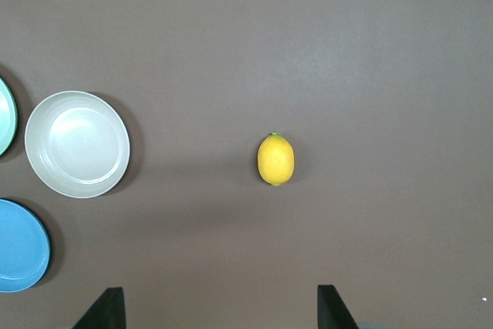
the lemon lateral position vs fingertips: 7 centimetres to the right
end effector to the lemon axial: 39 centimetres
the lemon offset above or below gripper aim (wrist camera): 4 centimetres up
